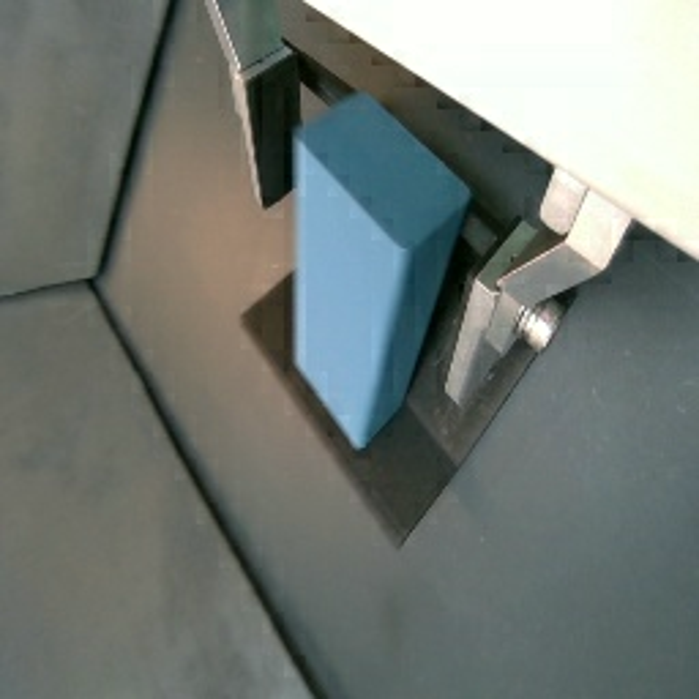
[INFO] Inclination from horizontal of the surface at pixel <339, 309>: 36 degrees
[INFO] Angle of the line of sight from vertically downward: 32 degrees
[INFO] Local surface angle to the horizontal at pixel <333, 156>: 52 degrees
